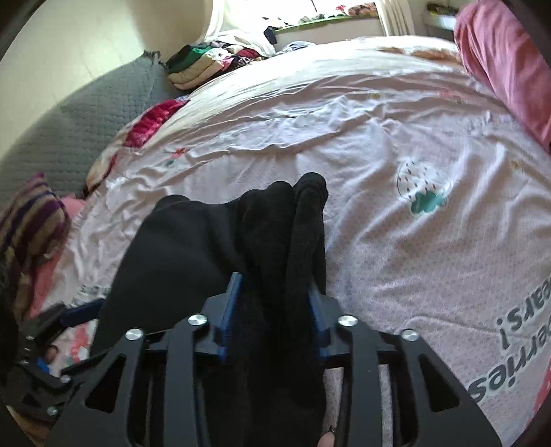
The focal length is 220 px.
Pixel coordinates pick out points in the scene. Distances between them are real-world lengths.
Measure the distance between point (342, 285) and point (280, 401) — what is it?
3.45 inches

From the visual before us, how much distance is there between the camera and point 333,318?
80 millimetres

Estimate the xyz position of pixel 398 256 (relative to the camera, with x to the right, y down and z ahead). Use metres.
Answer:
(0.088, 0.024, 0.135)

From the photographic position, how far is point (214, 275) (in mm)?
135

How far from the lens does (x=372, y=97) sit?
0.965ft

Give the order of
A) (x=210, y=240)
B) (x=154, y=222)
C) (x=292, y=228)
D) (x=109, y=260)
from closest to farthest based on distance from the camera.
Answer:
(x=292, y=228) < (x=210, y=240) < (x=154, y=222) < (x=109, y=260)

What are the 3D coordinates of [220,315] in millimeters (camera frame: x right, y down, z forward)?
(-23, 38, 81)

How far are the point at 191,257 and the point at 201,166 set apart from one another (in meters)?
0.249

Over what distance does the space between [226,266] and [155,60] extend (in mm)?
2062

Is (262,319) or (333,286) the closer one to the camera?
(262,319)

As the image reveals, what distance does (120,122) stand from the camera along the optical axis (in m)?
0.979

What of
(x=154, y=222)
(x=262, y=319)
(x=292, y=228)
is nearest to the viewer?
(x=262, y=319)

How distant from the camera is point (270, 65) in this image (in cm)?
91.9

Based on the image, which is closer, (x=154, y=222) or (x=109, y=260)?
(x=154, y=222)

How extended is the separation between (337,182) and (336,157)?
0.145 ft

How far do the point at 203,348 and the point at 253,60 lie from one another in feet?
7.387

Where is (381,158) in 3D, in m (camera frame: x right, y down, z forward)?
(0.111, -0.069, 0.198)

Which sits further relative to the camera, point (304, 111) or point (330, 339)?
point (304, 111)

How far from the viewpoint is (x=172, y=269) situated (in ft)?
0.465

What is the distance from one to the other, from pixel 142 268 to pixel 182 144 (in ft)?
1.421

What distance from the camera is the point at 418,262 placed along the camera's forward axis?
0.126 metres

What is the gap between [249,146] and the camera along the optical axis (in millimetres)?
327

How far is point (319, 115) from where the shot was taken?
316 mm
